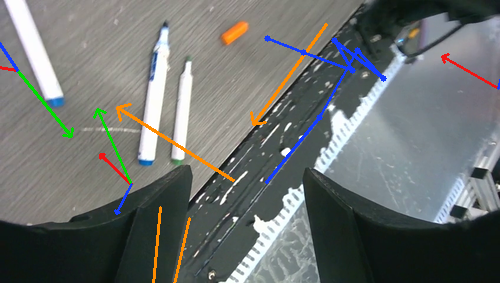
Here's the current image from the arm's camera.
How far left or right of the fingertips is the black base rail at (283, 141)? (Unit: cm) right by 4.6
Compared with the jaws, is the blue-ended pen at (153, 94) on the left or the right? left
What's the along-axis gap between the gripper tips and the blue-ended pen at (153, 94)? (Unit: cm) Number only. 10.6
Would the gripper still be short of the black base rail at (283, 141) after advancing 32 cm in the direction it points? no
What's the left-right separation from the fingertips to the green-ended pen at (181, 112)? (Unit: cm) left by 6.7
